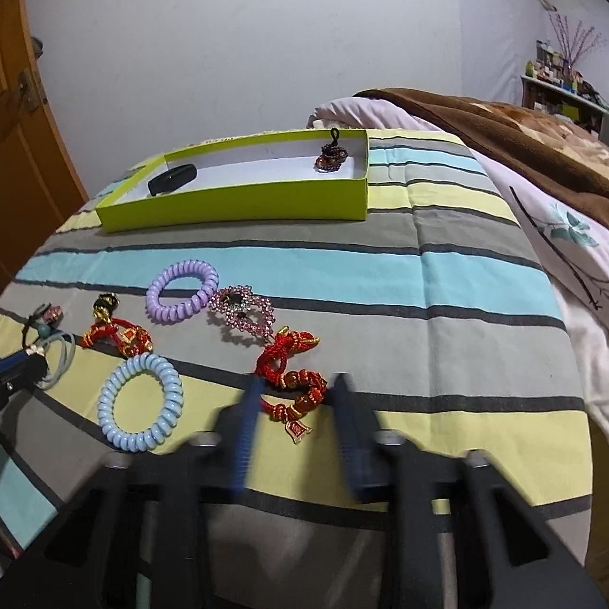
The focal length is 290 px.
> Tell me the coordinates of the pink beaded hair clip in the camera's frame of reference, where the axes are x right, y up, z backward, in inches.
(-1.3, 0.2, -6.4)
